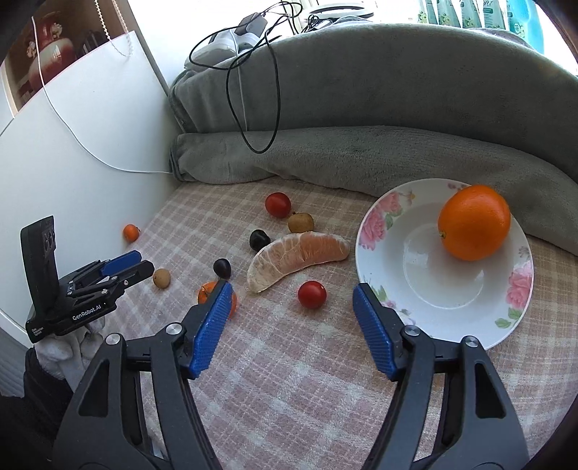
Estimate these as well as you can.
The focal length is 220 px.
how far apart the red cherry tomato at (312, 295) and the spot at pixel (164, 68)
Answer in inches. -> Around 20.6 inches.
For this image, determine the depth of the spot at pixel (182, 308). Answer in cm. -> Around 23.1 centimeters.
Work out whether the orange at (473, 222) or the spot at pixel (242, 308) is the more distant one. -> The spot at pixel (242, 308).
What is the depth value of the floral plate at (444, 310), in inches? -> Around 5.6 inches.
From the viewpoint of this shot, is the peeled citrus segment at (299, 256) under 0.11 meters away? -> No.
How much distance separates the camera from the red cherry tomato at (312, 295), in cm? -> Around 18.3 centimeters.
